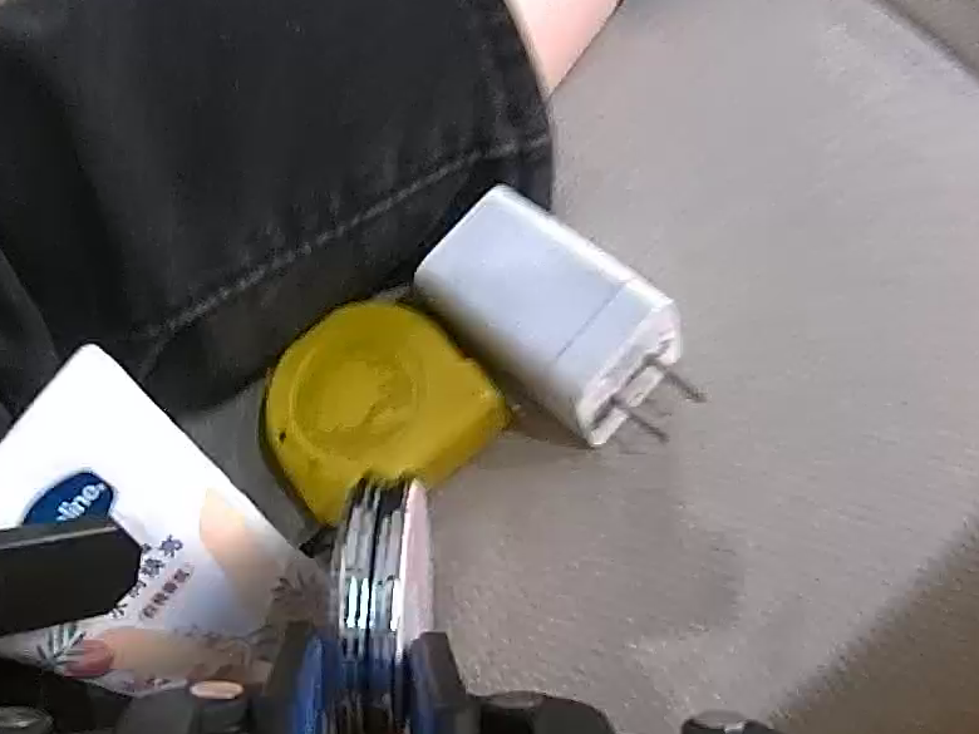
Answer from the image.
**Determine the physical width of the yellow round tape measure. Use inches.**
approx. 2.4 inches

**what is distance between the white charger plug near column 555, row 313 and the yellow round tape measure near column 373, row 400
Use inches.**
approx. 2.2 inches

